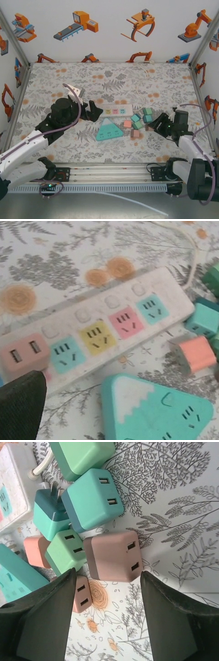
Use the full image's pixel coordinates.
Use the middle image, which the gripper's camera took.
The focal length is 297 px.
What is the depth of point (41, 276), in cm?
37.8
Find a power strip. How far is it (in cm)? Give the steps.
Pixel: (57, 328)
Endpoints: (44, 317), (72, 381)
Apparent span = √((72 - 44)² + (381 - 317)²) = 70 px
Actual span ≈ 7.8 cm
Distance = focal length · actual span / apparent span = 297 · 7.8 / 70 = 33.1 cm
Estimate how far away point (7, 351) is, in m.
0.26
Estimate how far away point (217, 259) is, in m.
0.49
